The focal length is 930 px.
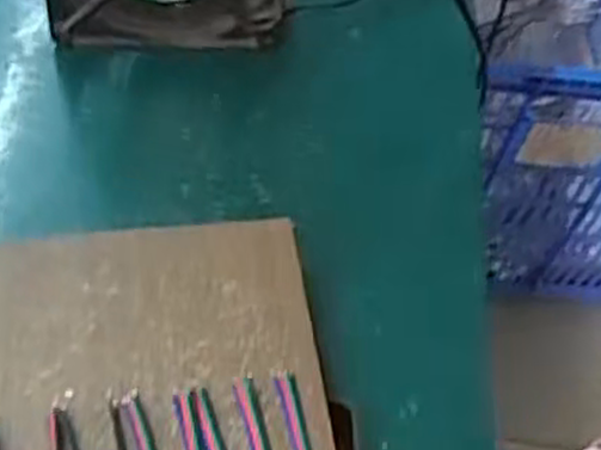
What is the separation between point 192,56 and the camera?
48.9 centimetres

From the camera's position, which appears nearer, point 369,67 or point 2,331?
point 2,331

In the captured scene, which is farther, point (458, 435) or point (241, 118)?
point (241, 118)

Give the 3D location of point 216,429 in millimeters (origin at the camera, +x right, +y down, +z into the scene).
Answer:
(-30, 73, 327)

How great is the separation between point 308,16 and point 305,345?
0.216 m

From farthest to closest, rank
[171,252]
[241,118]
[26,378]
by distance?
[241,118]
[171,252]
[26,378]

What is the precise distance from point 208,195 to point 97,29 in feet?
0.384

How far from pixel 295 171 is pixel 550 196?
0.745m

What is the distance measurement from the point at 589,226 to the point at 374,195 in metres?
0.796

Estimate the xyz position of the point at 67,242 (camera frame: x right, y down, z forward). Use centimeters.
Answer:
(-9.3, 0.7, 36.7)

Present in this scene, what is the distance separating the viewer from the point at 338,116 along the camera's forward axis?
0.481 metres

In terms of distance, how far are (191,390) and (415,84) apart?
234 millimetres

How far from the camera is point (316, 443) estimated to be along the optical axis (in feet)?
1.079

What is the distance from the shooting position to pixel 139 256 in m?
0.368

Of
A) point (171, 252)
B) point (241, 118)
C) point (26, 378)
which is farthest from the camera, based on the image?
point (241, 118)

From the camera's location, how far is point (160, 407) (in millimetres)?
332

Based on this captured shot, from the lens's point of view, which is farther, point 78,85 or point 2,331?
point 78,85

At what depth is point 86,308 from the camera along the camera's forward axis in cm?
35.1

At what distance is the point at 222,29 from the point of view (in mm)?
487

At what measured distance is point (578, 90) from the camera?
97.3 cm

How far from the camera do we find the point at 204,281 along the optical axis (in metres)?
0.364

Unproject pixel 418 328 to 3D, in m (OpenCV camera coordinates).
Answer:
(0.051, 0.045, 0.403)
